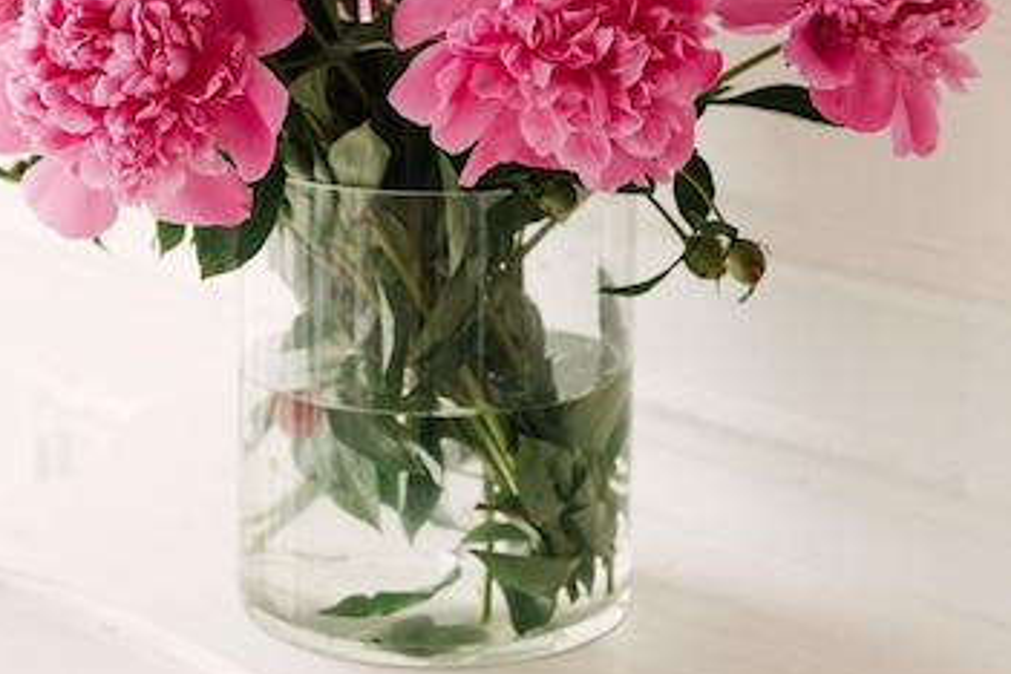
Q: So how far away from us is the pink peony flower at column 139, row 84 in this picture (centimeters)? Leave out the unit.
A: 145.9
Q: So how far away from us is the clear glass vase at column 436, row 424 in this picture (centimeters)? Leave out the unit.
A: 159.6
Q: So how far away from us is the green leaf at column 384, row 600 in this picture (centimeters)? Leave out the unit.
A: 161.4
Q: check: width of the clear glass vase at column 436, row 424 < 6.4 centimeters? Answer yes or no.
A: No.
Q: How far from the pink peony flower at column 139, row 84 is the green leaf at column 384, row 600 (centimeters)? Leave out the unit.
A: 27.9
